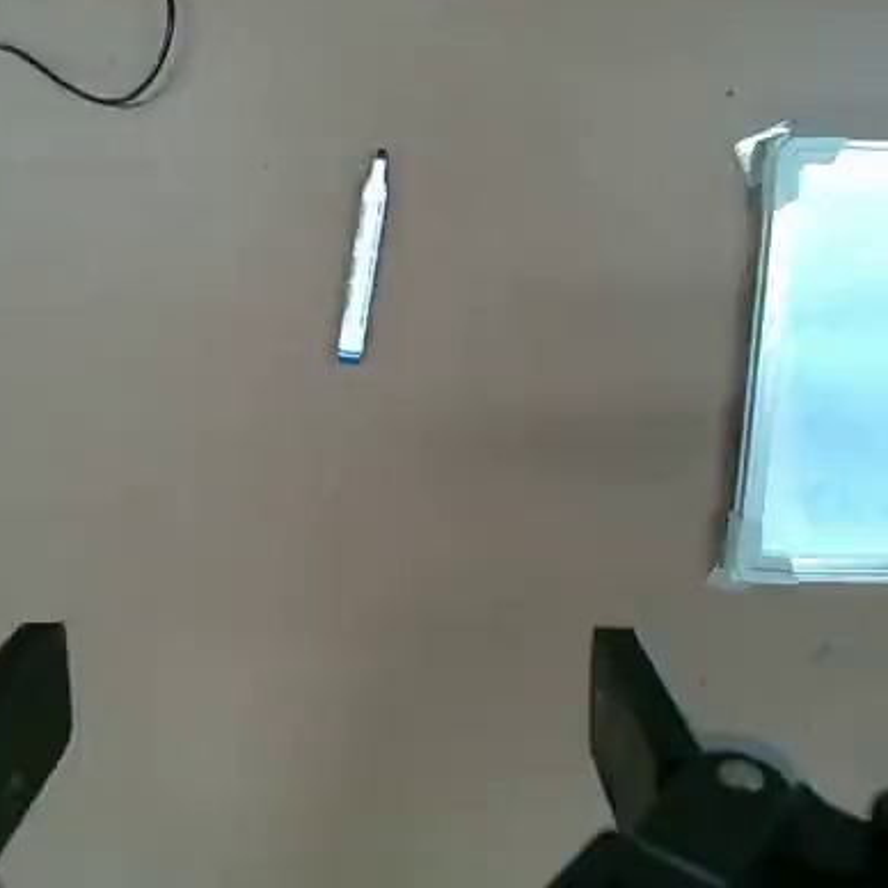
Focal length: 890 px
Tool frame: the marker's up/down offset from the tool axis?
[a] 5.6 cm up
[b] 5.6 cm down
[a]
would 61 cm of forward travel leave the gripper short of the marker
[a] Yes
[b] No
[b]
